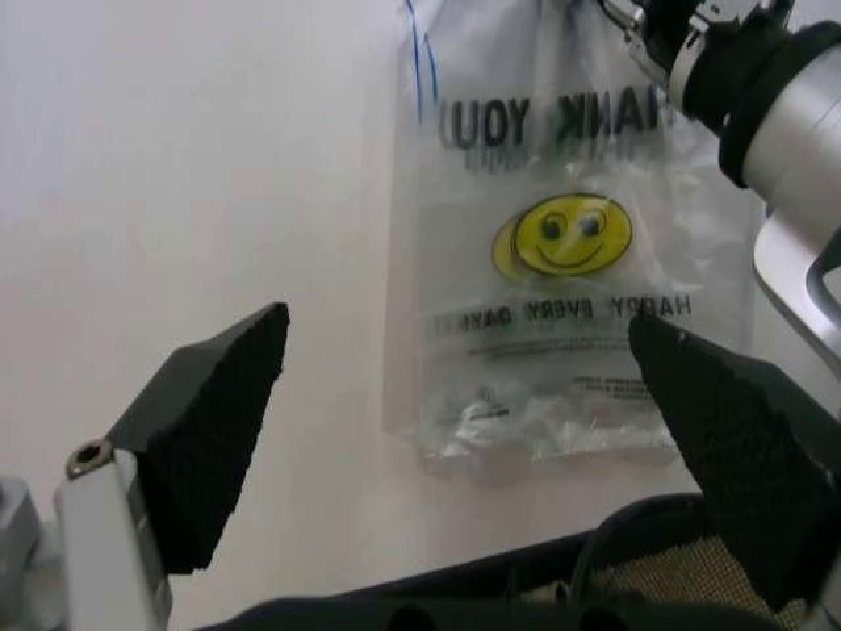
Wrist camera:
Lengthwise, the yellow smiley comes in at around 131mm.
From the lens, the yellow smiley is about 411mm away.
